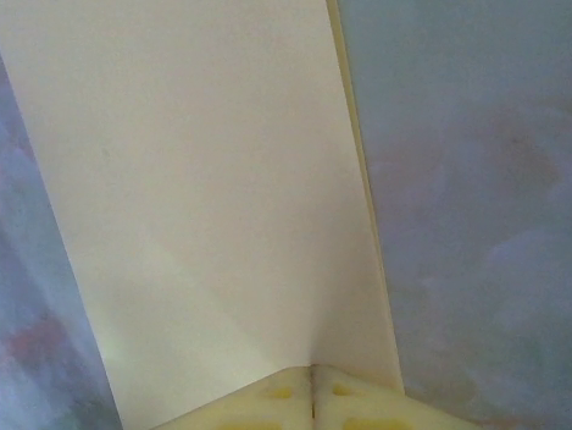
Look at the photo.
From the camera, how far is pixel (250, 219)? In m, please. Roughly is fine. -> 0.09 m.
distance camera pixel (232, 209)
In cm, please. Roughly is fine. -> 10 cm.
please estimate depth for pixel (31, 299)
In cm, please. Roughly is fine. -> The depth is 17 cm.
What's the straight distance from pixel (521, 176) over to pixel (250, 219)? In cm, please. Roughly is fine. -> Approximately 5 cm.
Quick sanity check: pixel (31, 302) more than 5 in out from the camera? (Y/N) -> Y.
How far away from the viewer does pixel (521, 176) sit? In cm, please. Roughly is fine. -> 6 cm from the camera.
